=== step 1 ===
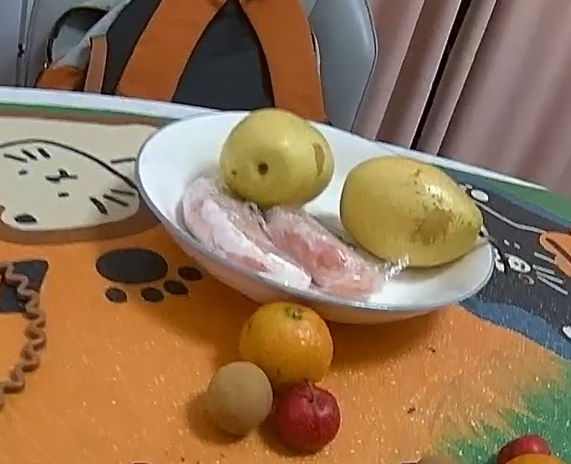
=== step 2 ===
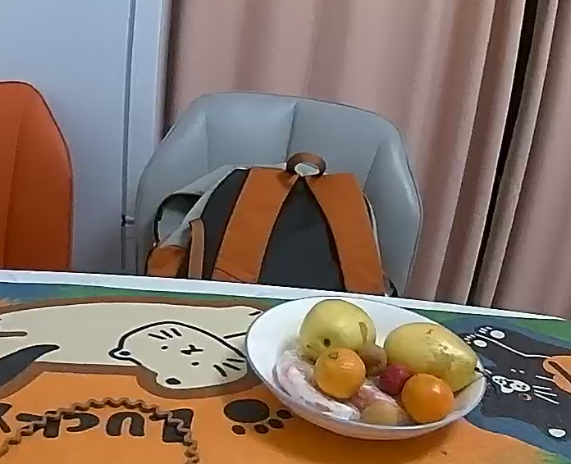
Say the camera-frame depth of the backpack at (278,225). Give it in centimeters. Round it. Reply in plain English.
94 centimetres, roughly.
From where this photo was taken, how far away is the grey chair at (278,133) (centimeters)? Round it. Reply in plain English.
Maybe 109 centimetres.
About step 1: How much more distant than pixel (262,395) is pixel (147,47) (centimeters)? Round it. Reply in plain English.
Pixel (147,47) is farther by 48 centimetres.
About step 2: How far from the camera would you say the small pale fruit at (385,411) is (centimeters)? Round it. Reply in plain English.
That's 44 centimetres.
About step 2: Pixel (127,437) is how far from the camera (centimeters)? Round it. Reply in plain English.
I'd estimate 43 centimetres.
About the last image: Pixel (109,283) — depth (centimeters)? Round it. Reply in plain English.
Estimated at 67 centimetres.
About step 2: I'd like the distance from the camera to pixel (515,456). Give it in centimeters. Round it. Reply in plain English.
Estimated at 46 centimetres.
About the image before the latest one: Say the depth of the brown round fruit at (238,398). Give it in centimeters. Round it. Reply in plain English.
It's about 23 centimetres away.
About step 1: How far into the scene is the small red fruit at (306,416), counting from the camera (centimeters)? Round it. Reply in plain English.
Maybe 23 centimetres.
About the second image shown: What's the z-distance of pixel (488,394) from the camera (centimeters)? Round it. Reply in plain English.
About 54 centimetres.
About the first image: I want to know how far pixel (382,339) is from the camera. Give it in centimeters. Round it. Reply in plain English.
The depth is 31 centimetres.
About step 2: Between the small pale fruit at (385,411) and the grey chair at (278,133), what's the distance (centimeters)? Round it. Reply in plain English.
73 centimetres
